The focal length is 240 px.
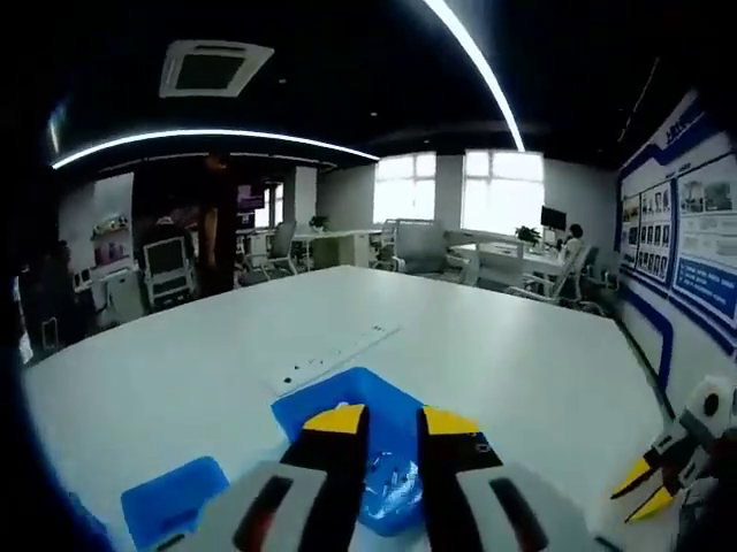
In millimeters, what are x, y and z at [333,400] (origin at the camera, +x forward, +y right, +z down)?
(259, -61, 118)

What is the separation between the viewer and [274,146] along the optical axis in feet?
11.99

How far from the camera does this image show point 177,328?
44.4 centimetres

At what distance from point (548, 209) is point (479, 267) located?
2.68 metres

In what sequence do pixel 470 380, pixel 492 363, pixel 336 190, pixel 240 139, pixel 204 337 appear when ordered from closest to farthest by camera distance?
1. pixel 470 380
2. pixel 492 363
3. pixel 204 337
4. pixel 240 139
5. pixel 336 190

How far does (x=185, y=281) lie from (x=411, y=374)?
2.38m

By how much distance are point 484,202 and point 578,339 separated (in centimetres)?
432.2

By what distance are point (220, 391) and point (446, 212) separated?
4.81 m

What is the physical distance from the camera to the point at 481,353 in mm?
418

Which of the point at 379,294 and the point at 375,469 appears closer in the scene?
the point at 375,469

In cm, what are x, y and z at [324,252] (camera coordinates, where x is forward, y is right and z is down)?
(411.7, -108.3, -81.1)

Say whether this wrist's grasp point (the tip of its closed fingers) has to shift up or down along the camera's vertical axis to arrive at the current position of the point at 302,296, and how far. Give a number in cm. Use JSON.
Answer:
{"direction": "up", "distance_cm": 5.8}

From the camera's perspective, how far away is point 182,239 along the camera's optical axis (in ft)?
5.16

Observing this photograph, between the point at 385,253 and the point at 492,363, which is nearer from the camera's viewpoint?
the point at 492,363

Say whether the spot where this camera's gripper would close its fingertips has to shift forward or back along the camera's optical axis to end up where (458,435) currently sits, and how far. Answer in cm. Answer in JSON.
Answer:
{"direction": "back", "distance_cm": 4.1}

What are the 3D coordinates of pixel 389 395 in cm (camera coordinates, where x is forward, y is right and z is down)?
(25.1, 0.4, 10.5)

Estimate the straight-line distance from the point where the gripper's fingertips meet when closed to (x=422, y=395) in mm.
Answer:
214

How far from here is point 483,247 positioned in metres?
2.02

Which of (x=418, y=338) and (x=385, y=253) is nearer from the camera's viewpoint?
(x=418, y=338)

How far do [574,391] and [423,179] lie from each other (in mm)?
5004

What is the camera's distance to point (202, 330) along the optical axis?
449 millimetres

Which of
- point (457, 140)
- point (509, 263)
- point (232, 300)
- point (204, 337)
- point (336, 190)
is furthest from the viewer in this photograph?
point (336, 190)

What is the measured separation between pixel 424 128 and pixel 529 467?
4.45 meters

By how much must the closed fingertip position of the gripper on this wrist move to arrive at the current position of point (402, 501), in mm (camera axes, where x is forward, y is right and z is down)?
(31, 17, 126)

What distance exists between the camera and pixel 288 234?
81.90 inches

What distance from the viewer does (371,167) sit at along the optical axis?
4973mm

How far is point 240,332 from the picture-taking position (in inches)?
18.05
